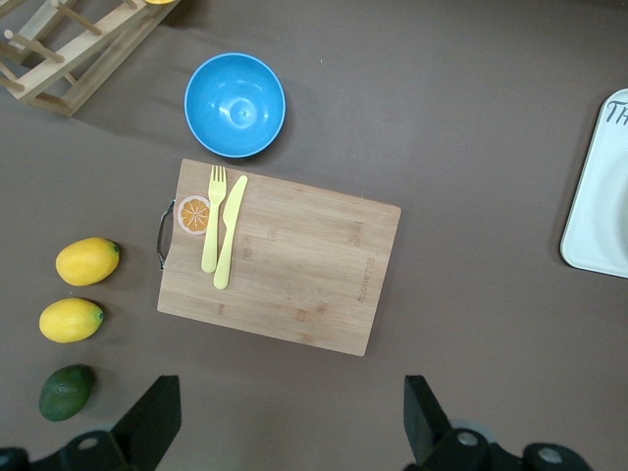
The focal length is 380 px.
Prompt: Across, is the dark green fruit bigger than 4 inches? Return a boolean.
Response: False

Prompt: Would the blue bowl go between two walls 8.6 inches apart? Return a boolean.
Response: True

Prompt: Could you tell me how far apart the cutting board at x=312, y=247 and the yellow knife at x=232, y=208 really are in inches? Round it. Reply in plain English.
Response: Estimated: 5 inches.

